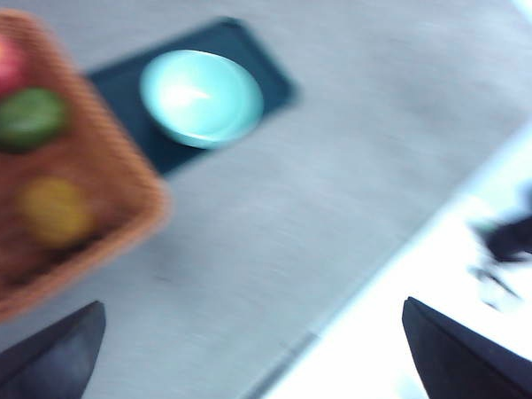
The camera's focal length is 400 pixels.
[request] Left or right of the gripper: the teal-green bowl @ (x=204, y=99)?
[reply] Left
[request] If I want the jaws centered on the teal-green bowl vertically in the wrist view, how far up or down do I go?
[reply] 1.1 inches up
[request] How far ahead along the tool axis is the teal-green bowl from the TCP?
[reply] About 17.0 inches
